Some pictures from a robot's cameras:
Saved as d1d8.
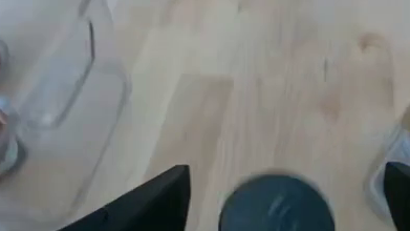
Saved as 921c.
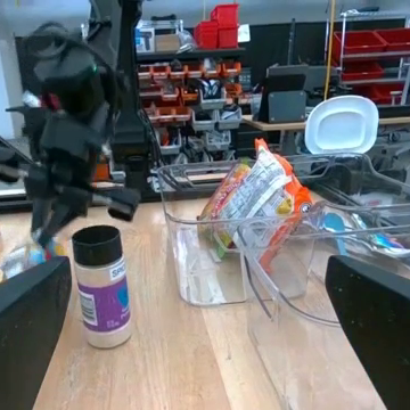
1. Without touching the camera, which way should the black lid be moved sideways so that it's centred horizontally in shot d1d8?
left
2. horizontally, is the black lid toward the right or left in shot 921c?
left
